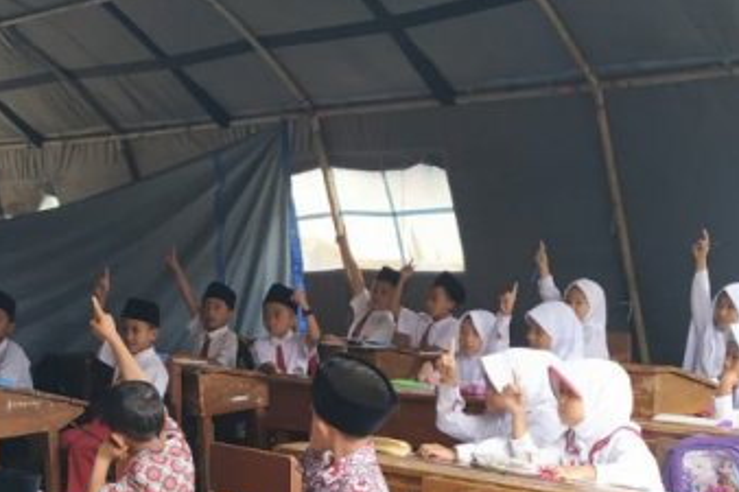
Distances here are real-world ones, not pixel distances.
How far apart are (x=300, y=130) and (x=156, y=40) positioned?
143 cm

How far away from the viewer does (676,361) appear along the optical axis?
933 cm

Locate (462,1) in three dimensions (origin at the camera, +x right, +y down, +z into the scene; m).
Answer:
(0.60, -1.62, 9.19)

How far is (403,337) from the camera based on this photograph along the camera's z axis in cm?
1016

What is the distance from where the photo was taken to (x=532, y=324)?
7561mm

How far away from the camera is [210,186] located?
9.63 m

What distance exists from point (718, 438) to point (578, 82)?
4.71 meters

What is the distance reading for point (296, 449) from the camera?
5543mm

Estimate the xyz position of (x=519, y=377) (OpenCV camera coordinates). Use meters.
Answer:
(0.58, 0.52, 5.29)

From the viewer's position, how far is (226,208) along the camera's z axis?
31.7 ft

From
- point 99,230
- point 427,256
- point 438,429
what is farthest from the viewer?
point 427,256

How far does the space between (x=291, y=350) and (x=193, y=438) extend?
110cm

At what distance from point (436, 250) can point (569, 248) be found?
1.42 m

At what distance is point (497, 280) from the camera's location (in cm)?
1041

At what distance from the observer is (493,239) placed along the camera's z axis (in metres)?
10.3

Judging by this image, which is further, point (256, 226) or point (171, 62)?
point (171, 62)

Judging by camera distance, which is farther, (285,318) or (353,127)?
(353,127)

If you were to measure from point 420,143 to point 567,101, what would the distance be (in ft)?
4.82

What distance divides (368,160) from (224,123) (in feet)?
5.55

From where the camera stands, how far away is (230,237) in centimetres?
966

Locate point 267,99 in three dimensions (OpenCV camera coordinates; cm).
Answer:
(-88, -125, 1156)

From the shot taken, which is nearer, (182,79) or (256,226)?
(256,226)

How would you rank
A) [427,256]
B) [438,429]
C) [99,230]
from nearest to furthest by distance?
1. [438,429]
2. [99,230]
3. [427,256]
